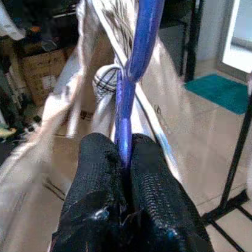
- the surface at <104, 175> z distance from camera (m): 0.067
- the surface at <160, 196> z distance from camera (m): 0.063
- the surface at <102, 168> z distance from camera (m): 0.070
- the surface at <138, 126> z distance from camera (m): 0.105
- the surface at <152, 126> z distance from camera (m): 0.105
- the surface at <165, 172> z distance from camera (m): 0.071
